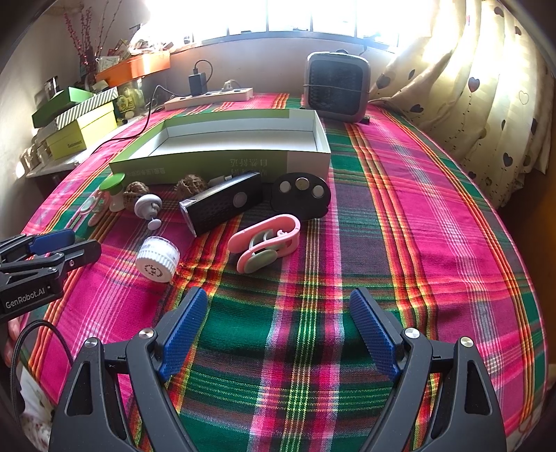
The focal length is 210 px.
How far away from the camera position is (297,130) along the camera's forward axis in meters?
0.288

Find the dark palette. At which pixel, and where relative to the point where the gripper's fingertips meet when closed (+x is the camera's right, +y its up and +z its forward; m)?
[301, 194], offset (0.018, 0.066, 0.031)

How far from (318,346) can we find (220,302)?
0.197 feet

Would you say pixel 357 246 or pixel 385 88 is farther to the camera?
pixel 385 88

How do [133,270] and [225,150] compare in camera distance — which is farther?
[225,150]

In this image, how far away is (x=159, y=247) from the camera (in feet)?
0.374

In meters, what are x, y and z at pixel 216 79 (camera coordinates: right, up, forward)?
(-0.205, 0.527, 0.574)

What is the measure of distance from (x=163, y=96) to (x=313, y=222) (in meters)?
0.791

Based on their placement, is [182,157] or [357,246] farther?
[182,157]

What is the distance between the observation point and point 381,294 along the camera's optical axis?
0.391 ft

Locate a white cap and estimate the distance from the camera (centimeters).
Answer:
(157, 259), 10.9 centimeters

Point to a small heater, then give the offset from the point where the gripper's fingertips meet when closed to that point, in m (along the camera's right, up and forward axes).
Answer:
(336, 87), offset (0.101, 0.286, 0.163)

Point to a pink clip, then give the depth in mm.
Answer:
(267, 243), 127 mm

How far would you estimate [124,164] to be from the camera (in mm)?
179

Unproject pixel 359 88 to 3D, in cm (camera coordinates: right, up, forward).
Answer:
(13.9, 24.3, 27.9)

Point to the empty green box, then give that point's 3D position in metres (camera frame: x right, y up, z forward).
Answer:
(222, 163), at (-0.048, 0.063, 0.181)

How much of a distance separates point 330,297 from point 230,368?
0.069m

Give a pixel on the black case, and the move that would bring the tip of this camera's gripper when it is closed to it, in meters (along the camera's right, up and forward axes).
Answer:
[222,205], offset (-0.040, 0.057, 0.023)

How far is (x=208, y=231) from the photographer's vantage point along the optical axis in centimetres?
15.7

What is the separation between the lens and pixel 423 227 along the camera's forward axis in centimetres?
15.8

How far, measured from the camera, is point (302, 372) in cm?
9.0

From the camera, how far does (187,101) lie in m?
0.469

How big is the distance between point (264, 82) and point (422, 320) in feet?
2.382
